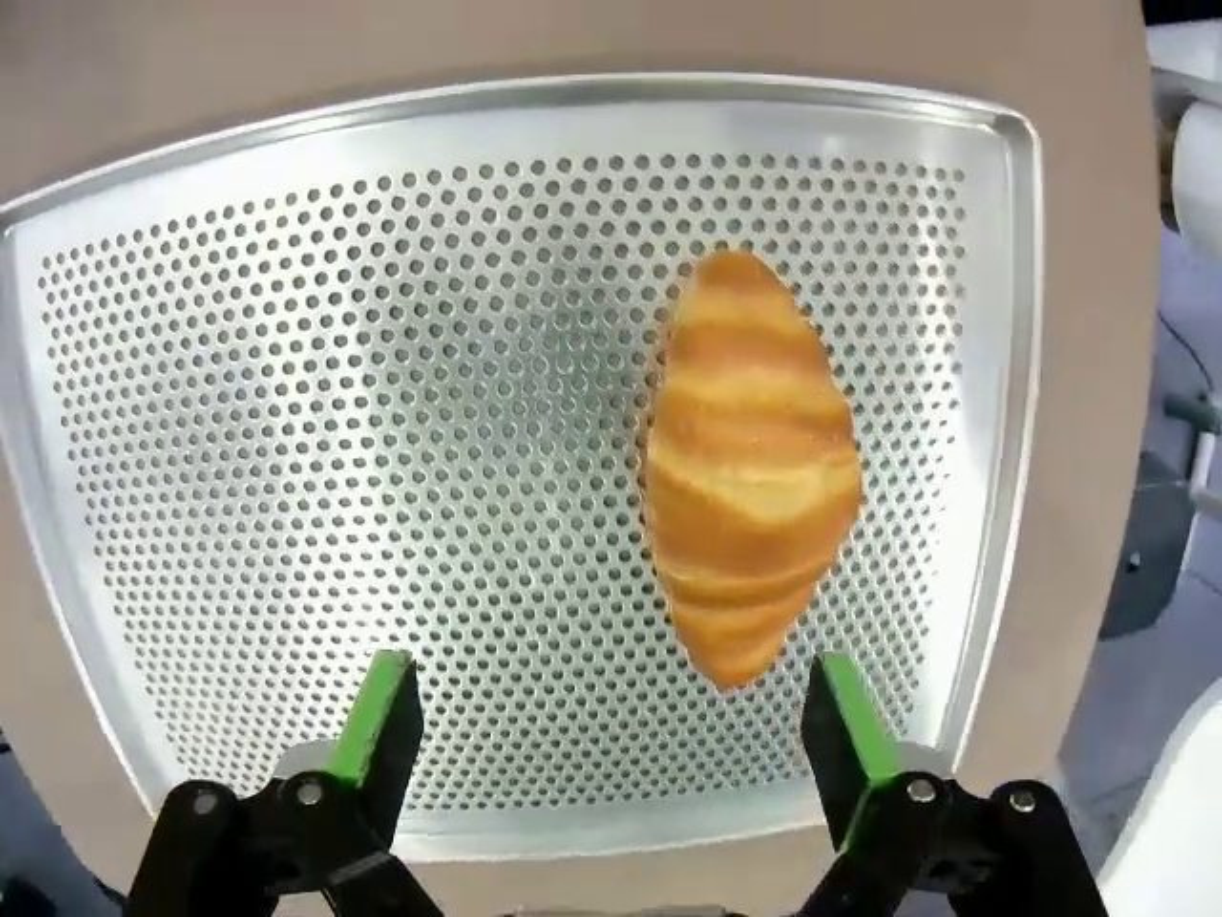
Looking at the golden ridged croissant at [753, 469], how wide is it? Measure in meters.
~0.065 m.
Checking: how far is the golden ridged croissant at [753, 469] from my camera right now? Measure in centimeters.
~18.8 cm.
